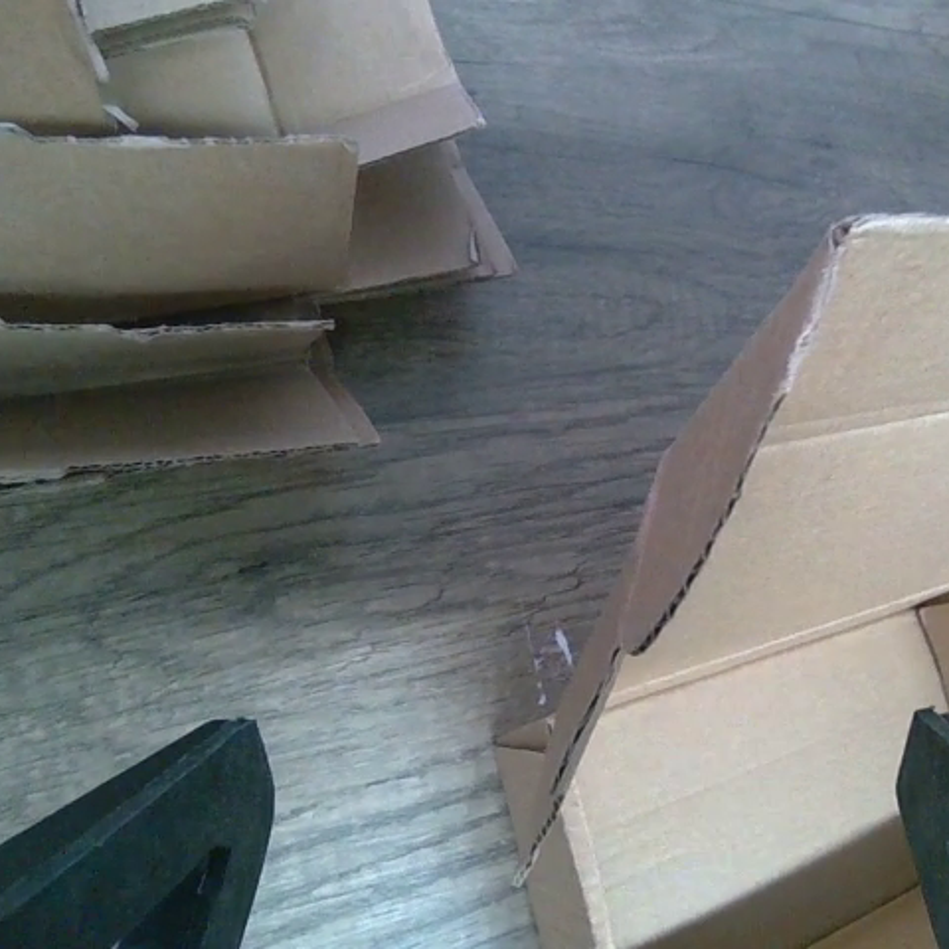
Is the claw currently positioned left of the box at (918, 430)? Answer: yes
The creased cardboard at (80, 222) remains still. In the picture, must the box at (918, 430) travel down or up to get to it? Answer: up
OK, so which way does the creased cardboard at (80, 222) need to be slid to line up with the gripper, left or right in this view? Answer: right
